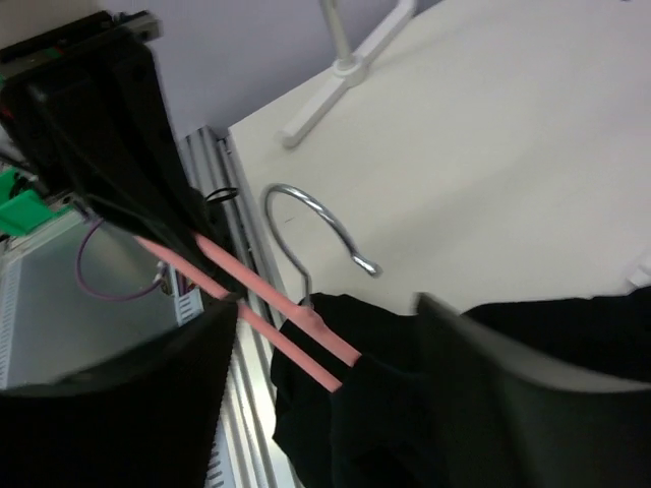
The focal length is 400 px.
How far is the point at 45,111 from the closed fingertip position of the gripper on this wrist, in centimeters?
13.5

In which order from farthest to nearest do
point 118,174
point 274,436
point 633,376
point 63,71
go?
point 274,436 > point 633,376 > point 118,174 > point 63,71

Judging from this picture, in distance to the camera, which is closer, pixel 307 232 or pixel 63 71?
pixel 63 71

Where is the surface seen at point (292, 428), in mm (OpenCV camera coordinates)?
(-36, 174, 384)

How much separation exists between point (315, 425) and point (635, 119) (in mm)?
520

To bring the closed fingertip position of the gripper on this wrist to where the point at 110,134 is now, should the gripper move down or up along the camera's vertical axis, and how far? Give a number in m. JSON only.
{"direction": "up", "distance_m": 0.071}

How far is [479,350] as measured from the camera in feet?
0.29

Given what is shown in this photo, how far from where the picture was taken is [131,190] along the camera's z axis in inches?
7.69

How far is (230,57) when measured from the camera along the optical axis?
710mm

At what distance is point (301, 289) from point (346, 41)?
413mm

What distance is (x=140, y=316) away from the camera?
620 millimetres

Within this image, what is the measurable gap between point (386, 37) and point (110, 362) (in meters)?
0.75

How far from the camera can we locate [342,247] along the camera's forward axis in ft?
1.80

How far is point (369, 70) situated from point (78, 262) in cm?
63.5

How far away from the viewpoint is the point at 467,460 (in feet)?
0.30

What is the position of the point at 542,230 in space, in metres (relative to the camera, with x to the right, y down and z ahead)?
(0.249, -0.021, 0.463)

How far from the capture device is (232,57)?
2.333ft

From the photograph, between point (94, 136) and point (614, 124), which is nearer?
point (94, 136)

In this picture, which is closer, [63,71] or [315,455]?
[63,71]

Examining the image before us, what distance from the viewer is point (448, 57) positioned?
0.65 m

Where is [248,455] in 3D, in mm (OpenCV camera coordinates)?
(-94, 241, 459)

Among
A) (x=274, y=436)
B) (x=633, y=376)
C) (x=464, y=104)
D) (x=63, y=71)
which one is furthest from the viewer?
(x=464, y=104)

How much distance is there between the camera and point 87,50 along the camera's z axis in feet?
0.54

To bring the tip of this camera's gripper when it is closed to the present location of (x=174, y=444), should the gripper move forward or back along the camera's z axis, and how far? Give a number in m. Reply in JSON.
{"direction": "back", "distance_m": 0.064}

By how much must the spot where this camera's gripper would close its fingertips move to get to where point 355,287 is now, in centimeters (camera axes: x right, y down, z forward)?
(3.5, 3.1, 36.5)

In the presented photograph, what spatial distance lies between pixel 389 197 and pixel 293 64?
377 millimetres

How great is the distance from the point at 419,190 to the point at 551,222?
0.551 feet
